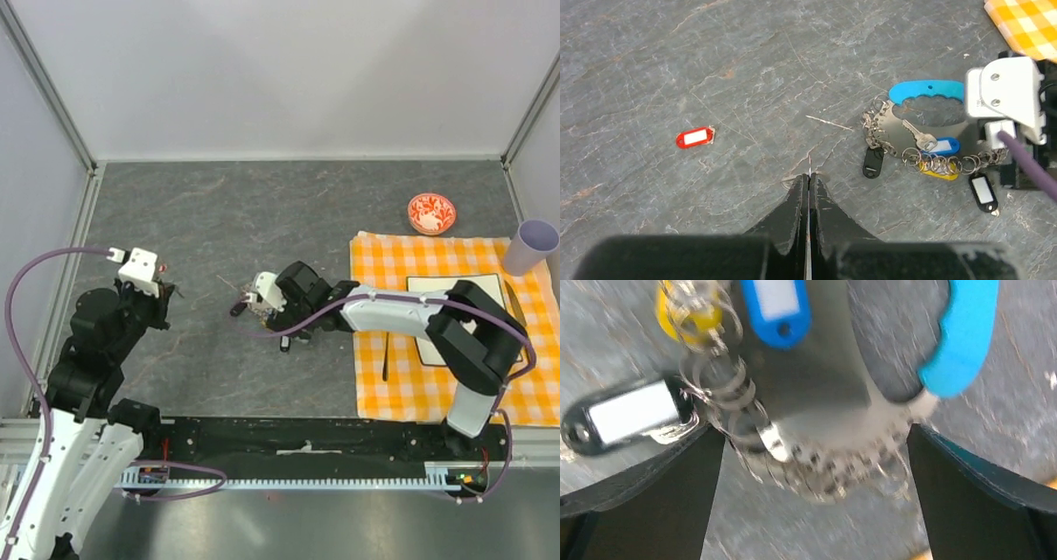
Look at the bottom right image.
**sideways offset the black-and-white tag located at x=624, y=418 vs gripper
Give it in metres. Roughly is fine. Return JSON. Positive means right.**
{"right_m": -0.07}

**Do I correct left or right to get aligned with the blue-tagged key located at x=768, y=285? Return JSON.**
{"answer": "left"}

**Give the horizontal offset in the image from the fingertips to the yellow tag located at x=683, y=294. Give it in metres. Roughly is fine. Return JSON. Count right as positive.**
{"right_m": -0.05}

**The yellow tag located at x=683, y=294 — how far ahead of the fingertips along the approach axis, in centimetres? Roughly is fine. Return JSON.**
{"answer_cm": 3}

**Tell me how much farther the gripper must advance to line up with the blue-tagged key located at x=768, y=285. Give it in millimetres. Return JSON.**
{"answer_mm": 33}

